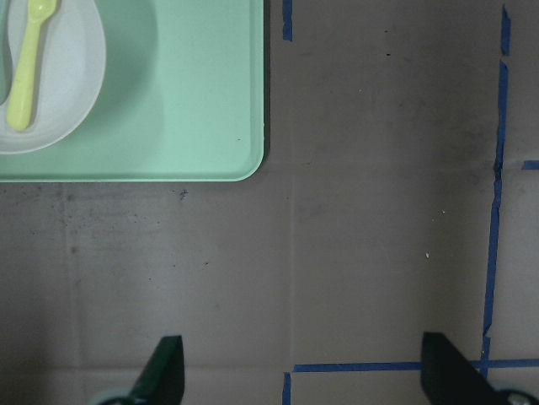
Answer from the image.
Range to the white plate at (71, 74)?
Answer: 0.409 metres
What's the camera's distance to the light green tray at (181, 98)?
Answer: 0.417 metres
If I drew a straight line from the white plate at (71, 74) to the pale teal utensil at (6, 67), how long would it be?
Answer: 0.067 metres
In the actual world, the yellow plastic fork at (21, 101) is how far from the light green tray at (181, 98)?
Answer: 0.163 metres
